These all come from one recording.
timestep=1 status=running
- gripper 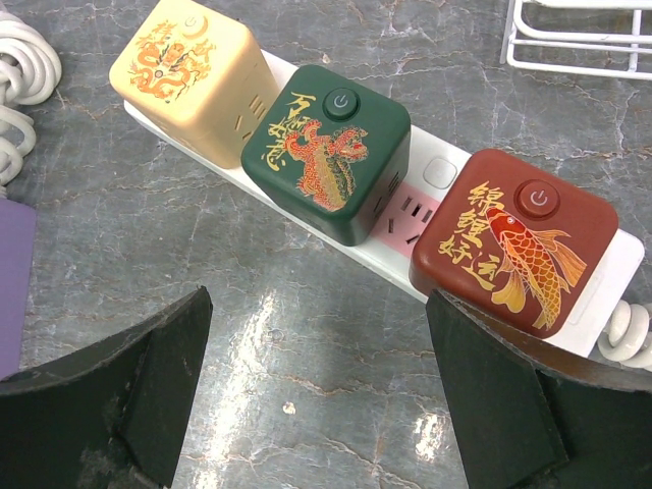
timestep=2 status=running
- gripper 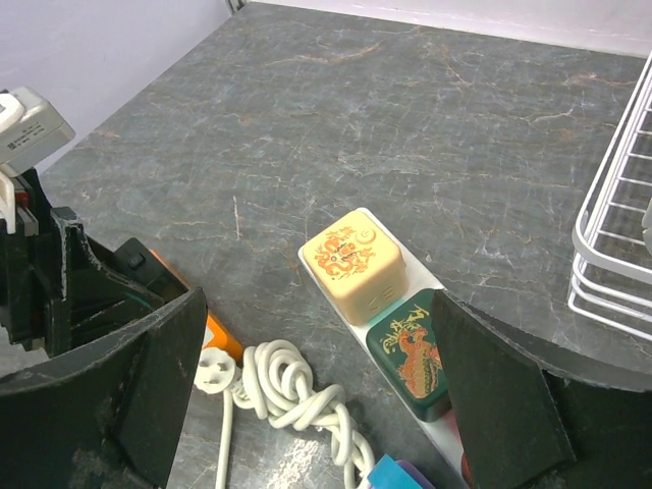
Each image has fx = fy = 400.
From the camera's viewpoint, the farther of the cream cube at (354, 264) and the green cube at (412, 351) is the cream cube.
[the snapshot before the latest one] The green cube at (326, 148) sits 137 mm from the camera.
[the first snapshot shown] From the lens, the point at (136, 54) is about 156 mm away.
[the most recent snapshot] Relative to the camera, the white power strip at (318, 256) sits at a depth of 284 mm.
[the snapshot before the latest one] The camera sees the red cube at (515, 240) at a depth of 132 mm.
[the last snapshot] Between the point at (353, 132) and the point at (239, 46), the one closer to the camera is the point at (353, 132).
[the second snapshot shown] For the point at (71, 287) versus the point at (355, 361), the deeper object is the point at (355, 361).
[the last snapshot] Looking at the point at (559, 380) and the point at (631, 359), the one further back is the point at (631, 359).
